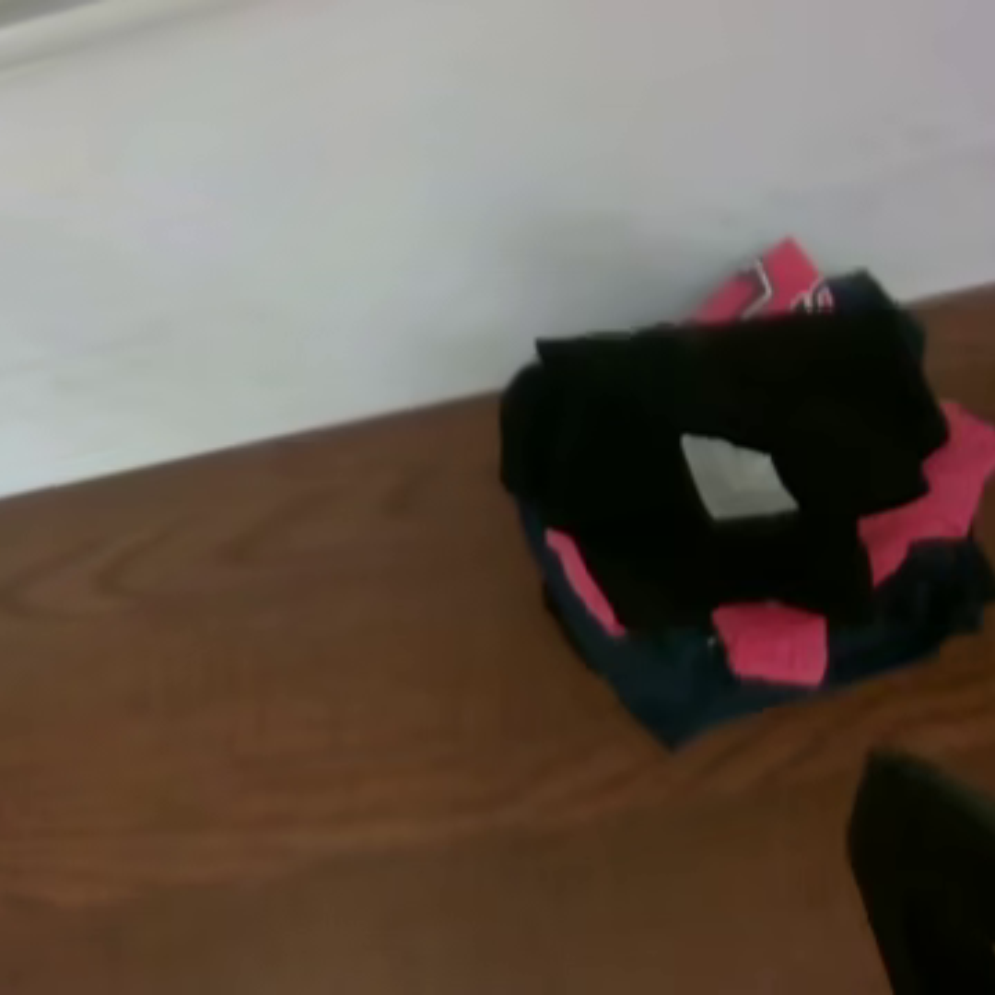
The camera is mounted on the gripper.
### Hey, how wide's the black garment located at [800, 385] in metres?
0.222 meters

### At what distance from the camera does the black garment located at [800, 385] appear in metres?
0.524 meters

